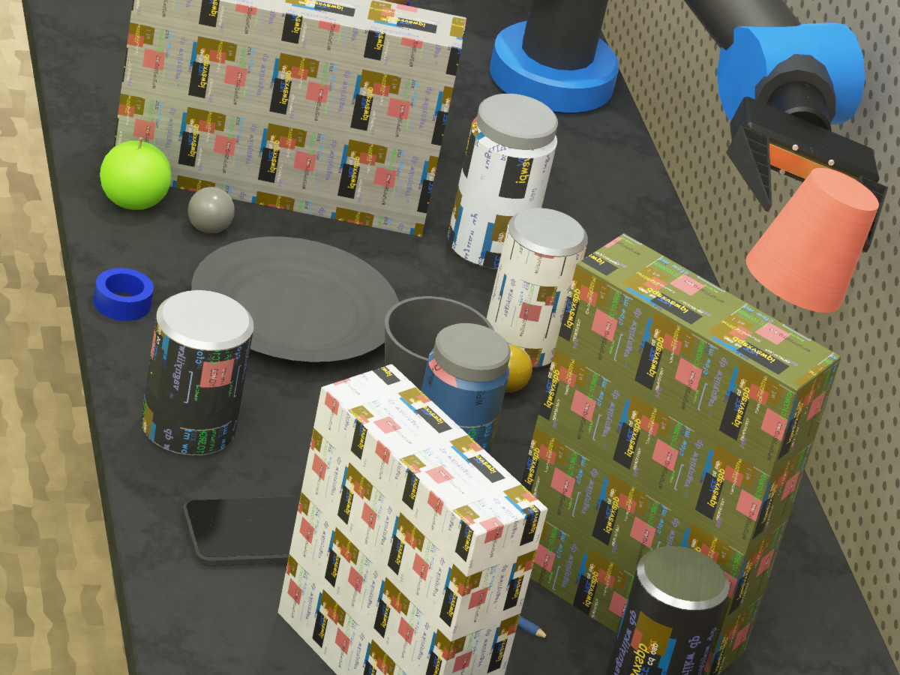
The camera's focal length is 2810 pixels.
the box seen at [406, 538] range from camera: 1.88 m
the cup seen at [815, 241] vs point [44, 284] nearer: the cup seen at [815, 241]
the cup seen at [815, 241] / point [167, 166] distance: 0.56 m
closer to camera (point [826, 37] vs point [723, 283]): point [826, 37]
the plate seen at [301, 296] depth: 2.35 m
point [344, 268] farther than point [391, 554] by: 0.48 m
viewer distance to point [167, 166]: 2.40 m
